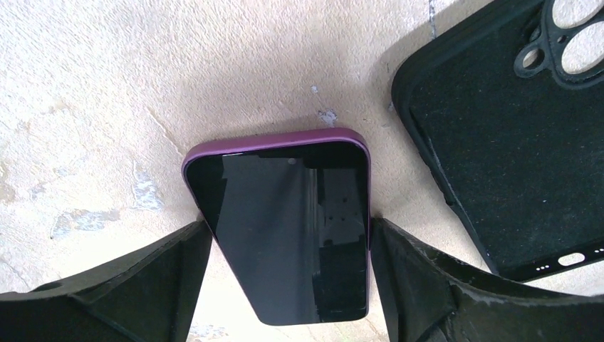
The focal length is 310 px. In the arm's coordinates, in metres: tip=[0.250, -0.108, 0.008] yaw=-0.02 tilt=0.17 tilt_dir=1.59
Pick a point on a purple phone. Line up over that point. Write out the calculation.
Purple phone: at (285, 235)
Going straight down, the gripper lands at: (290, 225)
Error right in the picture ≈ -0.002 m
Error up in the picture ≈ 0.002 m
Picture right, in the arm's axes = (cos(yaw), sin(yaw)) = (cos(-0.02), sin(-0.02)) = (1.000, -0.020)
Picture up, in the arm's axes = (-sin(yaw), cos(yaw)) = (0.020, 1.000)
Move = error right × picture right + error up × picture up = -0.002 × (1.000, -0.020) + 0.002 × (0.020, 1.000) = (-0.002, 0.002) m
Target = tip + move = (0.250, -0.108) + (-0.002, 0.002) = (0.248, -0.106) m
Length of the move = √((-0.002)² + 0.002²) = 0.003 m
Already lined up (within 0.02 m)? 0.003 < 0.02, so yes
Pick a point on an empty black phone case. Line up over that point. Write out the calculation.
Empty black phone case: at (498, 142)
Going straight down, the gripper lands at: (290, 225)
Error right in the picture ≈ 0.079 m
Error up in the picture ≈ 0.051 m
Picture right, in the arm's axes = (cos(yaw), sin(yaw)) = (cos(-0.02), sin(-0.02)) = (1.000, -0.020)
Picture up, in the arm's axes = (-sin(yaw), cos(yaw)) = (0.020, 1.000)
Move = error right × picture right + error up × picture up = 0.079 × (1.000, -0.020) + 0.051 × (0.020, 1.000) = (0.080, 0.049) m
Target = tip + move = (0.250, -0.108) + (0.080, 0.049) = (0.330, -0.059) m
Length of the move = √(0.080² + 0.049²) = 0.094 m
Already lined up (within 0.02 m)? 0.094 ≥ 0.02, so no
